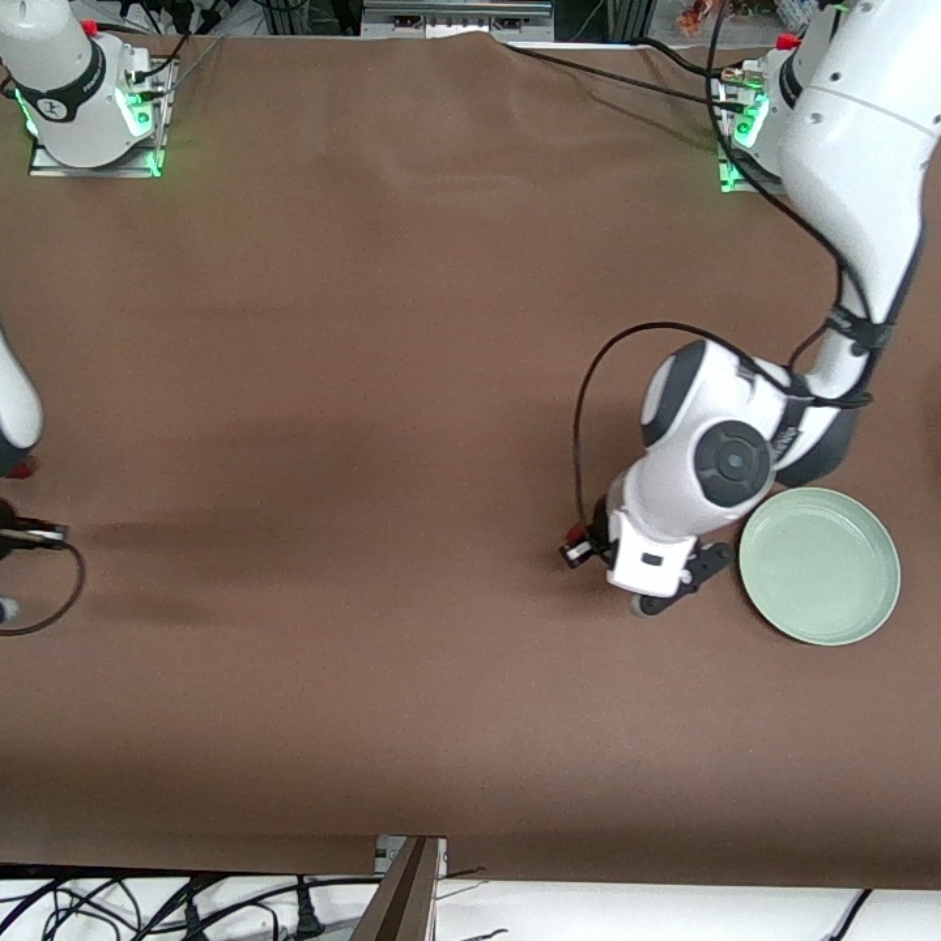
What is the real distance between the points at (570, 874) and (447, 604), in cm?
33.3
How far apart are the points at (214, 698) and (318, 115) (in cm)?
84.9
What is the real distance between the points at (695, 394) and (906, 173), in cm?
22.4
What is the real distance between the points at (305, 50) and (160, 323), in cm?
50.2
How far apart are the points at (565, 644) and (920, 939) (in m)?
0.499
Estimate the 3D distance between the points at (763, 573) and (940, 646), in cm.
22.6
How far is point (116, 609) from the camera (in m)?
1.051
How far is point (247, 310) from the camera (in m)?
1.184
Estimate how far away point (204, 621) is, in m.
1.047
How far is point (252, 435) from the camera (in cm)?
112.7
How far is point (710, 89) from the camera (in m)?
1.299
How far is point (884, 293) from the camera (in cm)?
69.7
